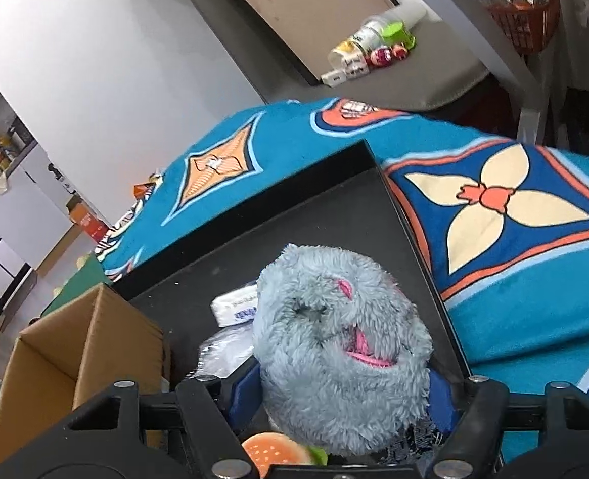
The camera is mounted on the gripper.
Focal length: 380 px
At which pixel can you see a blue patterned blanket, and how far away, in cm?
Answer:
[535, 220], 21.1 cm
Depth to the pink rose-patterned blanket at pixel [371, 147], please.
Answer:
Not in view.
